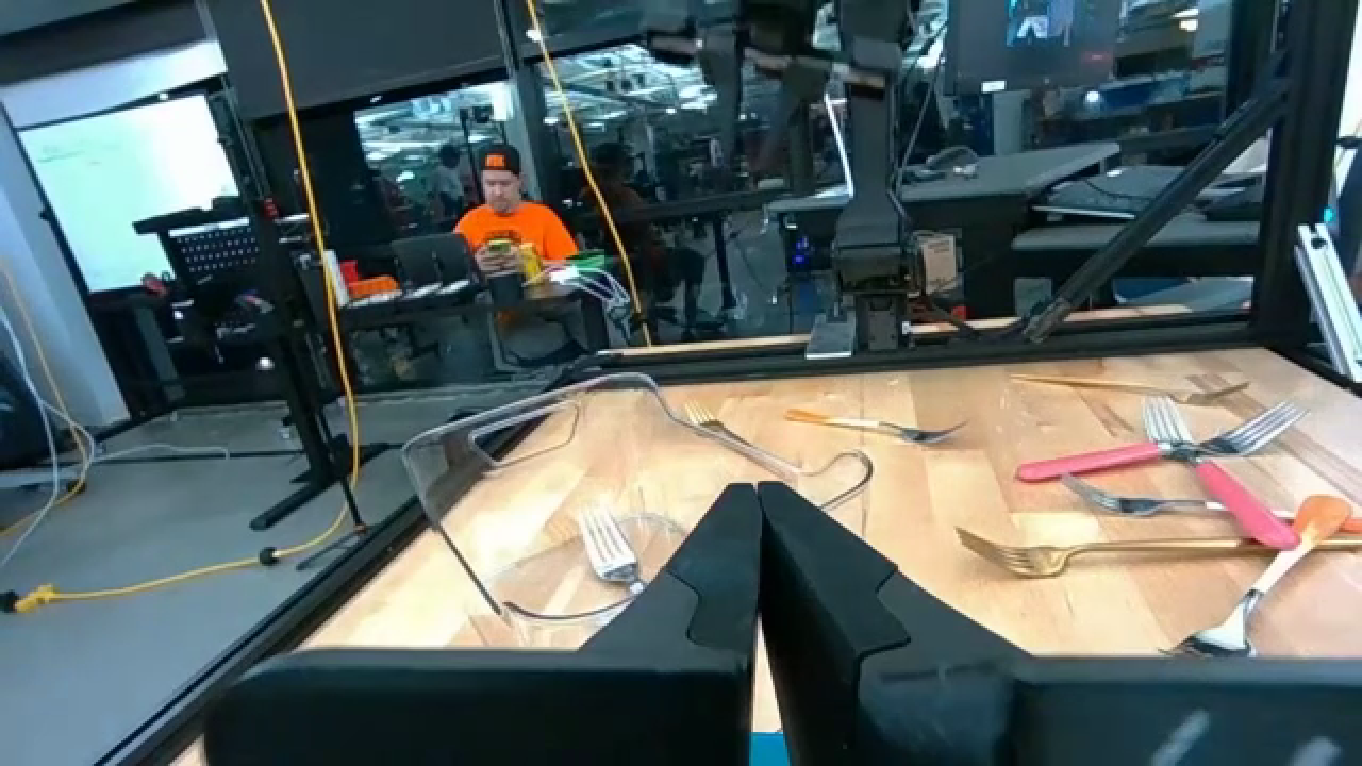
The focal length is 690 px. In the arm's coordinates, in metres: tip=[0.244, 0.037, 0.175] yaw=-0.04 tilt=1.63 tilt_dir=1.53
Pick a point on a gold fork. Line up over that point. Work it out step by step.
Gold fork: at (1037, 560)
Going straight down, the gripper lands: below the picture
Gap right in the picture: about 0.165 m
Gap up in the picture: about 0.244 m
Picture right, in the arm's axes = (cos(yaw), sin(yaw)) = (cos(-0.04), sin(-0.04)) = (0.999, -0.040)
Picture up, in the arm's axes = (-sin(yaw), cos(yaw)) = (0.040, 0.999)
Move = gap right * picture right + gap up * picture up = 0.165 * (0.999, -0.040) + 0.244 * (0.040, 0.999) = (0.175, 0.237) m
Goal = tip + move = (0.244, 0.037) + (0.175, 0.237) = (0.419, 0.274) m
Length of the move = sqrt(0.175^2 + 0.237^2) = 0.295 m
Lined up before the move (within 0.02 m)? 0.295 >= 0.02, so no
